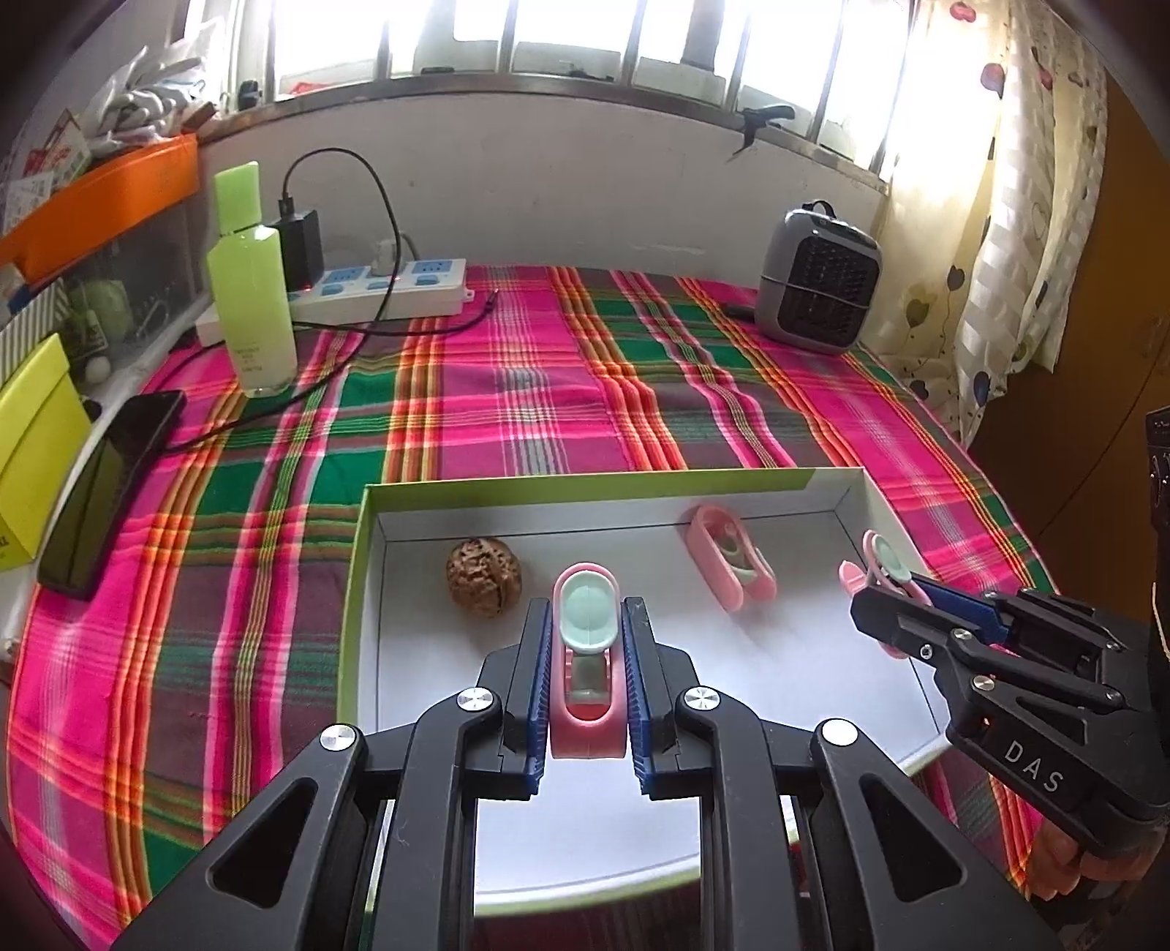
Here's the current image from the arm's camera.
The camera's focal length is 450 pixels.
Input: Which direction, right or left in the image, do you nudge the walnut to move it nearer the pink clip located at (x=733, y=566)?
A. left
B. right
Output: B.
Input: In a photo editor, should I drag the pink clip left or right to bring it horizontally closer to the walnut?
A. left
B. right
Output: A.
